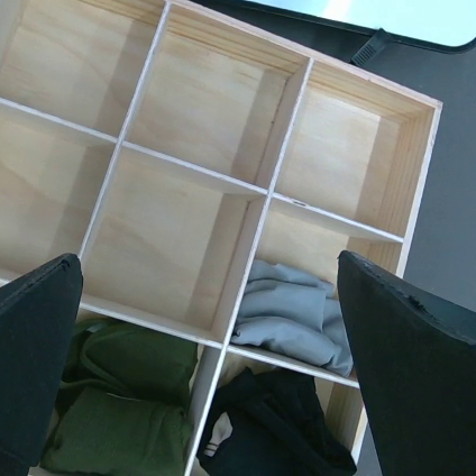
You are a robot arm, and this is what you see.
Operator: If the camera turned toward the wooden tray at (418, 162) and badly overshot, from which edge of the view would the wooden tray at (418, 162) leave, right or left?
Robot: left
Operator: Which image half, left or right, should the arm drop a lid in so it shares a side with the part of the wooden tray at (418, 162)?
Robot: right
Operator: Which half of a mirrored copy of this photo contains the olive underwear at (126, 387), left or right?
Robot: right
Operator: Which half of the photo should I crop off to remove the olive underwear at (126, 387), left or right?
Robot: left
